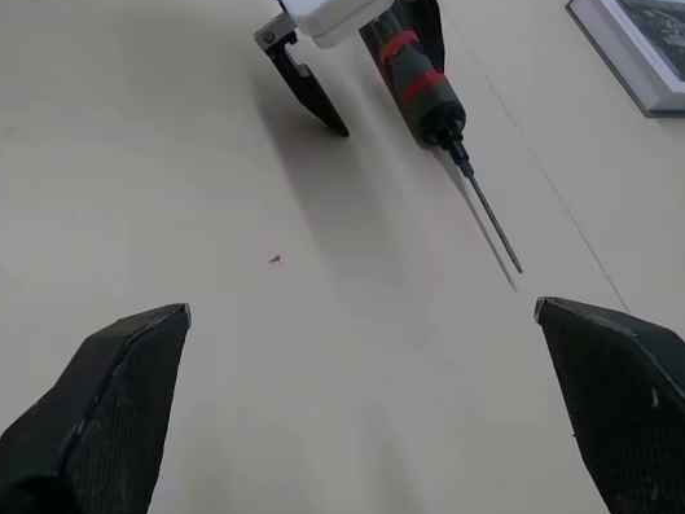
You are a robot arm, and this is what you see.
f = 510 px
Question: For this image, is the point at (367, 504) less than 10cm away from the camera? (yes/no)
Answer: no

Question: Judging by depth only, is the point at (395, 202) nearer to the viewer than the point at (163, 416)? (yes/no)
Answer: no

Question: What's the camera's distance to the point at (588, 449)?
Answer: roughly 8.4cm

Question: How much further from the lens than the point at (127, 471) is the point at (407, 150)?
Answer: roughly 27.0cm

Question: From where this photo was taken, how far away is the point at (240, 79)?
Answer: roughly 31.7cm

